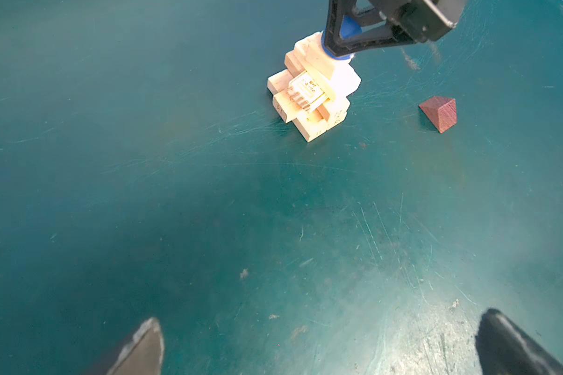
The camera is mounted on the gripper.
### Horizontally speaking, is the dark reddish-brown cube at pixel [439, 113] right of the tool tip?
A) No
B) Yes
B

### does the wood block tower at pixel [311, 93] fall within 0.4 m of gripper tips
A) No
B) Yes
B

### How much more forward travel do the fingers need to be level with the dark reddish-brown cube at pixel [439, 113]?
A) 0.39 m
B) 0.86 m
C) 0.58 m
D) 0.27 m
D

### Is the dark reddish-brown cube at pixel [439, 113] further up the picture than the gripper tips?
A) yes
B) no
A

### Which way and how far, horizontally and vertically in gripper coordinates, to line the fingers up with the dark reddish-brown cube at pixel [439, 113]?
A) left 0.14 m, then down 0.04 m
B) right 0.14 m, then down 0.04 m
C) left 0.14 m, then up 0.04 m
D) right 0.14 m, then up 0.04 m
B

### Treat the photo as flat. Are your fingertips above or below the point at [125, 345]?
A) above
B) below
A

